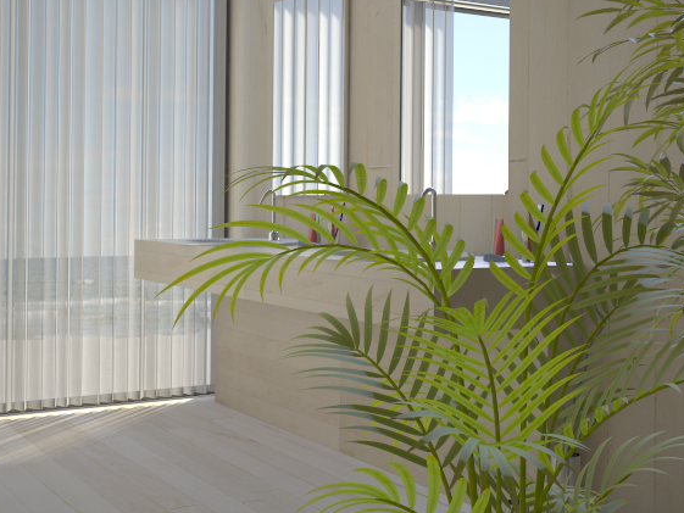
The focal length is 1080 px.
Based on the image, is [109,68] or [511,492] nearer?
[511,492]

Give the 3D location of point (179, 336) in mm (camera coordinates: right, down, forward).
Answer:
(-760, 375, 5181)

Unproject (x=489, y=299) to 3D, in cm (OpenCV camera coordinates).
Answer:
(41, 12, 297)

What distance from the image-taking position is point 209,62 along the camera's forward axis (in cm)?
516

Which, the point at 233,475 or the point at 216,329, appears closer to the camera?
the point at 233,475

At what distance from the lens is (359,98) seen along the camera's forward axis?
4.25 meters

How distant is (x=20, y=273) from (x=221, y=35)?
1449 millimetres

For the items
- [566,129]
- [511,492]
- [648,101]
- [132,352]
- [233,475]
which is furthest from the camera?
[132,352]

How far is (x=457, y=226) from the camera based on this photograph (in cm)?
369

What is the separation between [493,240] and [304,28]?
166cm

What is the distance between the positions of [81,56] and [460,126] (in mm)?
2039

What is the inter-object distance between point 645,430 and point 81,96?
304cm

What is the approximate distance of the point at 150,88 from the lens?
200 inches

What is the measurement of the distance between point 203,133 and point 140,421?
4.53ft

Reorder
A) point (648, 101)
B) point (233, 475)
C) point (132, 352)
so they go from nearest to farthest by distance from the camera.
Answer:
point (648, 101) → point (233, 475) → point (132, 352)

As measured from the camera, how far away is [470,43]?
361 cm

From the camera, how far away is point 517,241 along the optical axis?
1478 millimetres

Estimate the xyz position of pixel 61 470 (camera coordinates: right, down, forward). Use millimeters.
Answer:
(-977, 747, 3905)

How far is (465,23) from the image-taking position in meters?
3.63

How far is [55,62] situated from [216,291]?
1.43 m

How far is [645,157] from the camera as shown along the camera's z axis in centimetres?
291

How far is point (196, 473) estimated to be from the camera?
386cm

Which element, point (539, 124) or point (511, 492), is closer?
point (511, 492)
